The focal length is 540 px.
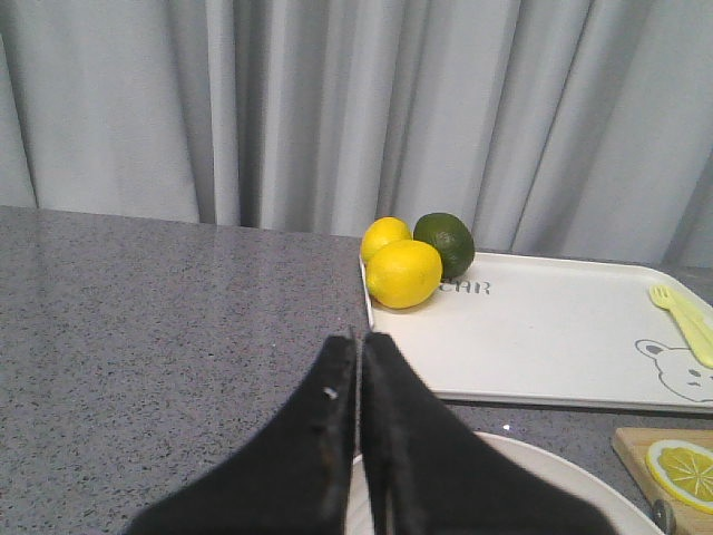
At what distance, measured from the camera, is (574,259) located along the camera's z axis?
75.5 cm

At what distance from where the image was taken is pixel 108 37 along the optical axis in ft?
1.951

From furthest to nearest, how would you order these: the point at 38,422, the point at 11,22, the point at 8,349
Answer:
1. the point at 11,22
2. the point at 8,349
3. the point at 38,422

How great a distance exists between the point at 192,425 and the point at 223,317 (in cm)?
13.9

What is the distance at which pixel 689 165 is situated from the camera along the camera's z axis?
2.317 ft

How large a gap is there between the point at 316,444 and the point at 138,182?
651 mm

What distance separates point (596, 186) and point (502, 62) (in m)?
0.237

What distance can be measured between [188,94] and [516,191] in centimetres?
41.5

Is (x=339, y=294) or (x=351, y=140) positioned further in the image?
(x=351, y=140)

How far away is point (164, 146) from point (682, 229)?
682 mm

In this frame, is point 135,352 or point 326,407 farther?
point 135,352

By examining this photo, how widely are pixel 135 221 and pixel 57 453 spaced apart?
380 millimetres

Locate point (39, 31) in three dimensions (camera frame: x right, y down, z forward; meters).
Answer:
(-0.345, -0.229, 0.598)

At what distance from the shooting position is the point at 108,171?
0.659m

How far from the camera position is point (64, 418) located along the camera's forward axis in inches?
14.24

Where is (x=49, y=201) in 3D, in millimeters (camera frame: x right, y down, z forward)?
(-378, -51, 677)

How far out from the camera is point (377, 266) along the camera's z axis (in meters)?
0.521

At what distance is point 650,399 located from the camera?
443 mm

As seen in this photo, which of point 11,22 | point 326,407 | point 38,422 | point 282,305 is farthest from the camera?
point 11,22

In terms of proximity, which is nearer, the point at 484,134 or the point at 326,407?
the point at 326,407

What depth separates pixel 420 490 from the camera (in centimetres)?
6.3

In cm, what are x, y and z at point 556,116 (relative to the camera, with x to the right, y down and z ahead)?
(24.1, -15.3, 66.5)

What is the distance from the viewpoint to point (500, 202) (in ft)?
2.298
